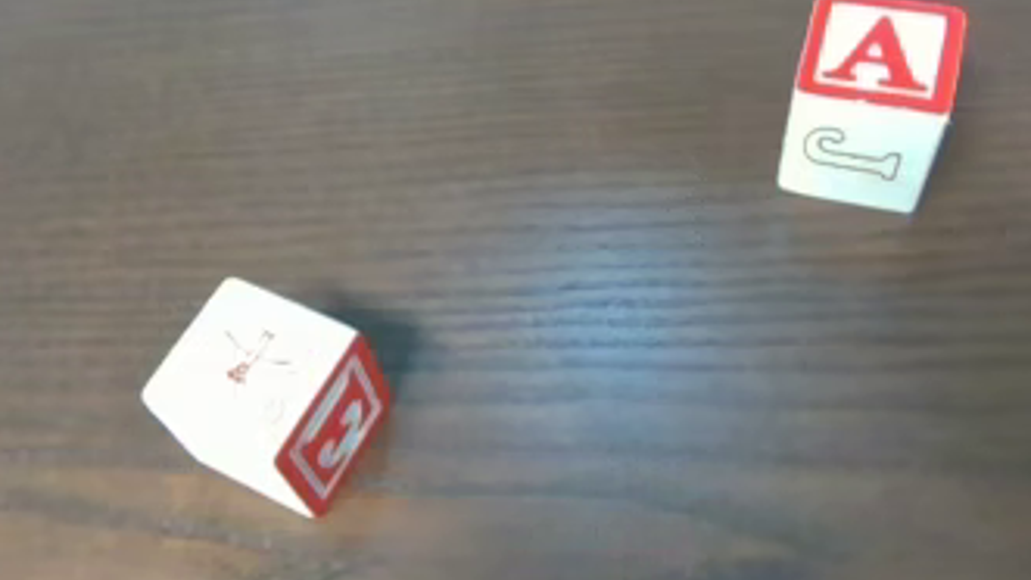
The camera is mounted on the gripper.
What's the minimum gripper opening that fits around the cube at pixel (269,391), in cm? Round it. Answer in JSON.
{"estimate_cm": 4}
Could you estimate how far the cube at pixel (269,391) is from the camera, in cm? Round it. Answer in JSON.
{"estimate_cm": 18}
